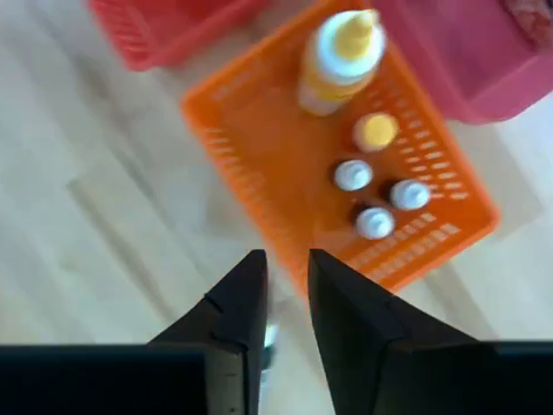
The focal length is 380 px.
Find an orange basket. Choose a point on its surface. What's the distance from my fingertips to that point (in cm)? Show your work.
Where the fingertips would meet: at (294, 270), depth ~ 10.9 cm
Orange basket: at (278, 149), depth ~ 25.4 cm
Ahead = object depth - fingertip depth = 25.4 - 10.9 = 14.5 cm
Right of the fingertips ~ 0.3 cm
Down from the fingertips ~ -5.7 cm
Straight-line distance = sqrt(ahead**2 + right**2 + down**2) = sqrt(14.5**2 + 0.3**2 + (-5.7)**2) = 15.6 cm
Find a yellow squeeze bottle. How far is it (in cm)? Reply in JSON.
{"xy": [345, 50], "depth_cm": 15.0}
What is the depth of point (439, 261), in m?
0.201
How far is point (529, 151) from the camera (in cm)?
25.1
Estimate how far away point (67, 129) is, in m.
0.260
